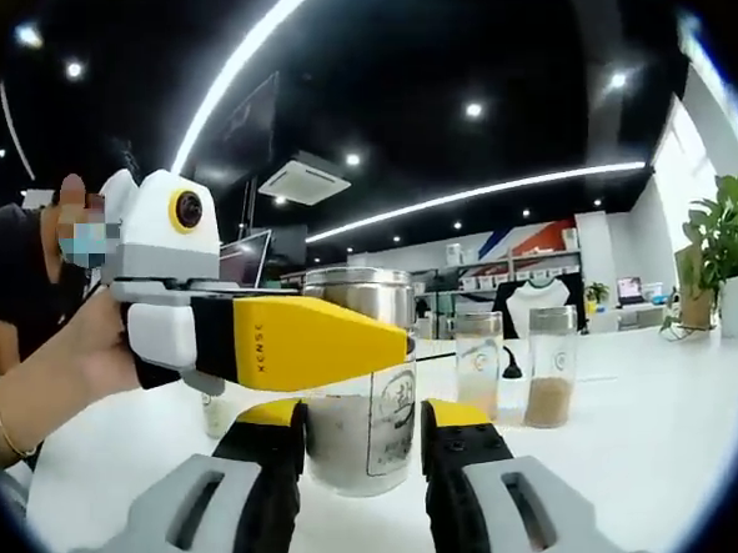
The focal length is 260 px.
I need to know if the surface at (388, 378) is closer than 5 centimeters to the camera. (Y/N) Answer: N.
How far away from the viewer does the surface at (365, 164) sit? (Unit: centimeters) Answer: 327.4 centimeters.
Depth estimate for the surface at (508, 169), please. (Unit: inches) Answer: 127.3 inches.
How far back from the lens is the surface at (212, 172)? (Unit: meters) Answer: 0.793 meters.
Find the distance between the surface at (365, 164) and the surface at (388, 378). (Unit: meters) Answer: 3.537 meters.
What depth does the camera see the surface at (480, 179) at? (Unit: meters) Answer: 3.567 meters.
